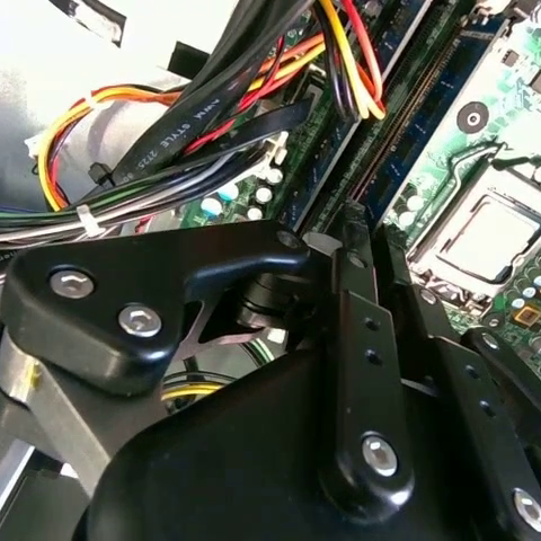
From the image, the width of the processor socket is estimated at 5.5 cm.
